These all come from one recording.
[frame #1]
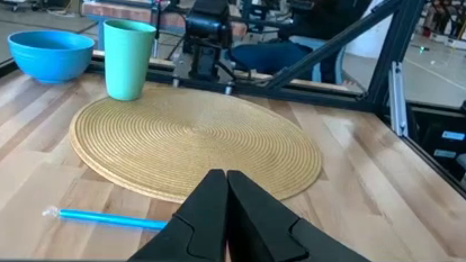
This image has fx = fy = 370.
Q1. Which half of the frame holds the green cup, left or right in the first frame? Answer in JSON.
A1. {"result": "left"}

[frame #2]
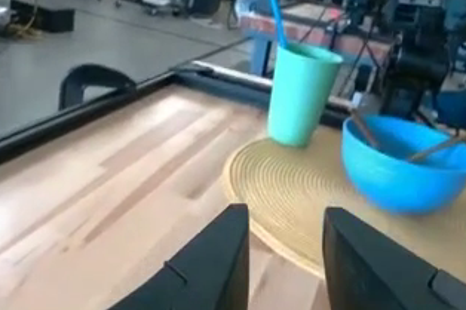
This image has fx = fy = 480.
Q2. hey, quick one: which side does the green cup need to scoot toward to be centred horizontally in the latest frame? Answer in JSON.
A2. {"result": "left"}

